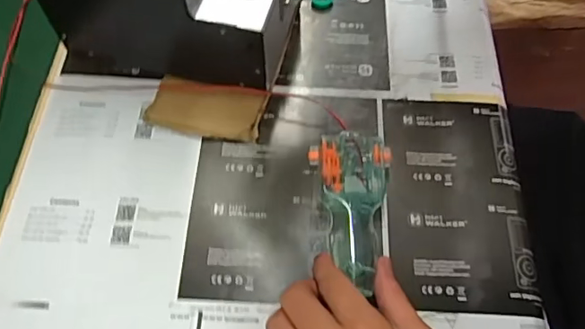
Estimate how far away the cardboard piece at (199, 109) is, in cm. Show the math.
Opposite edges: (152, 101), (261, 117)
Real size ≈ 9.3 cm
Apparent size = sqrt((261 - 152)^2 + (117 - 101)^2) = 110 px
Focal length ≈ 510 px
Distance = focal length * real size / apparent size = 510 * 9.3 / 110 = 43.1 cm
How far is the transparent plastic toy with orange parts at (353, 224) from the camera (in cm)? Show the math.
Opposite edges: (381, 139), (363, 295)
Real size ≈ 11.6 cm
Apparent size = sqrt((381 - 363)^2 + (295 - 139)^2) = 157 px
Distance = focal length * real size / apparent size = 510 * 11.6 / 157 = 37.7 cm
